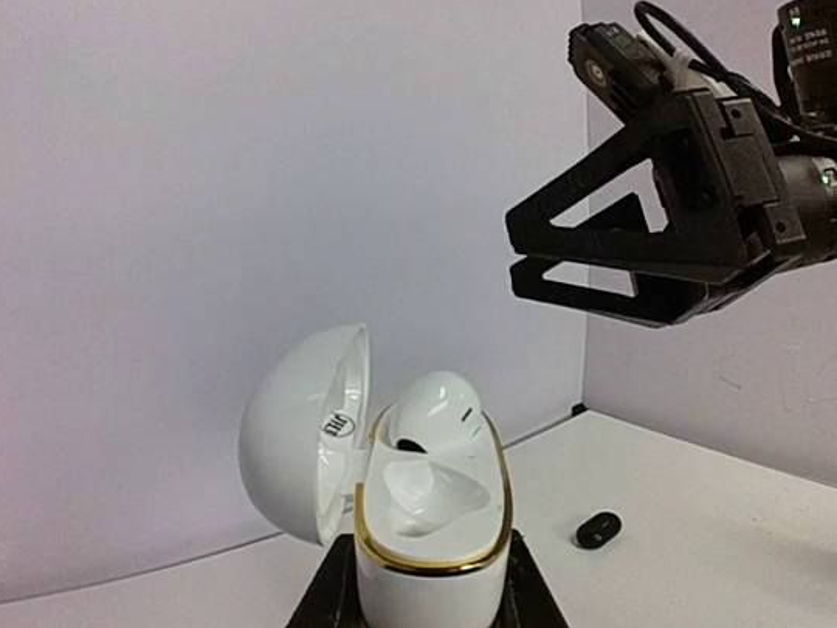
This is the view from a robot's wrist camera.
Imagine sliding the glossy white pebble-shaped charging case near <431, 510> to where the white earbud near <437, 417> is: how far left/right, up/down and forward/back does it go, by the camera's axes? (Unit: centimetres) A rough figure will do. Positive means left and down and forward.
Answer:
[+0, -1, +2]
Is the width of the white earbud greater than 3.5 cm? Return a boolean.
Answer:
false
